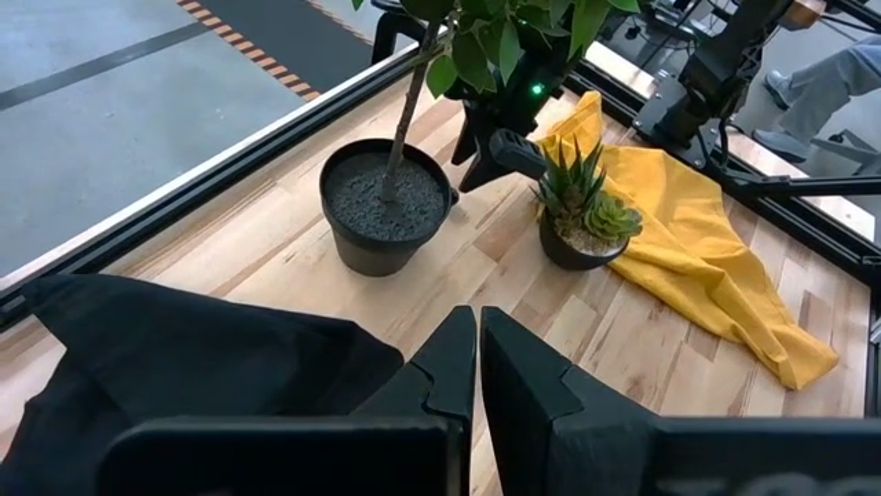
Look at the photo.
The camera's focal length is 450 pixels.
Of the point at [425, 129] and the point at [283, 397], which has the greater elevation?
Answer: The point at [283, 397].
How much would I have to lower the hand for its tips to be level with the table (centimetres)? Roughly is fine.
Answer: Around 32 centimetres.
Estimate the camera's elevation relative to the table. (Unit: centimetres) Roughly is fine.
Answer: Around 42 centimetres.
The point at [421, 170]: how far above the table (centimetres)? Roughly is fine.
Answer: Around 8 centimetres.
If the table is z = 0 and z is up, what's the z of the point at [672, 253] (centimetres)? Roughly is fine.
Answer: Around 2 centimetres.
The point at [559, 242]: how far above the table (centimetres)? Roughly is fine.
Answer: Around 4 centimetres.
